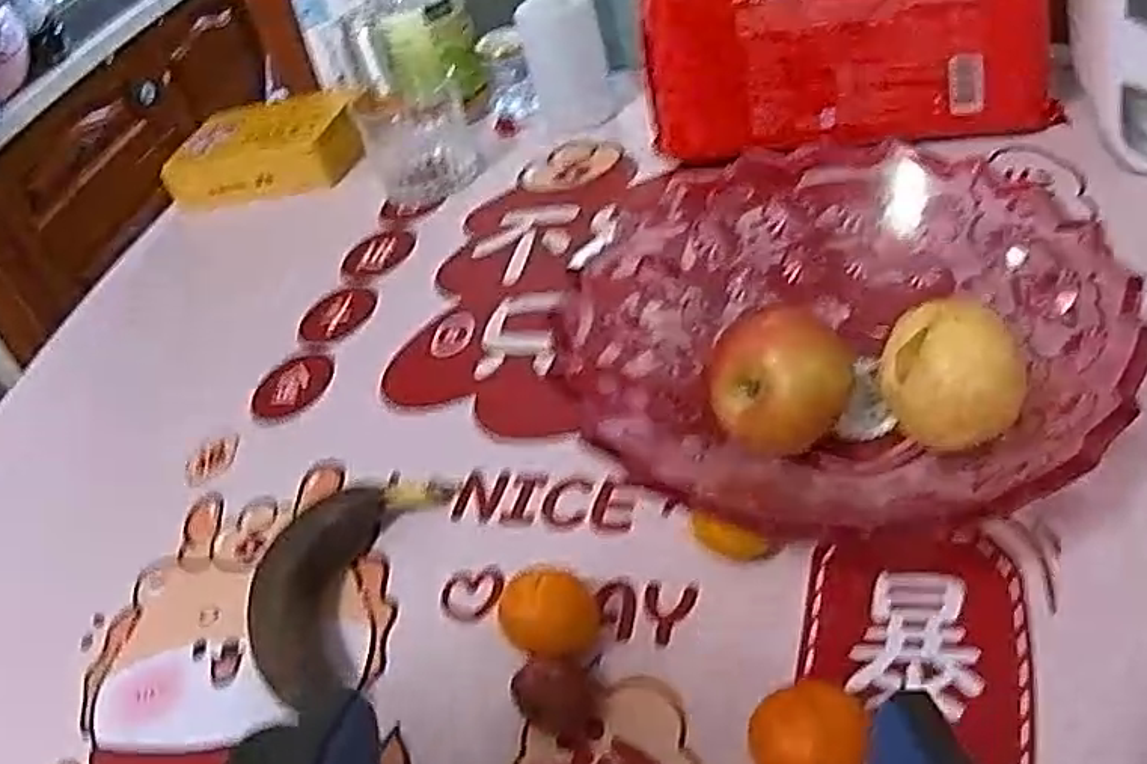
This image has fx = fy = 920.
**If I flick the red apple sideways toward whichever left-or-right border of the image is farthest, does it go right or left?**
Left

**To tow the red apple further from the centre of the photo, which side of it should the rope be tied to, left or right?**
Right

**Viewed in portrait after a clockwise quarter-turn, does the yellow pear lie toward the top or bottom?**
Bottom

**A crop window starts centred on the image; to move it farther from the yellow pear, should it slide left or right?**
Left

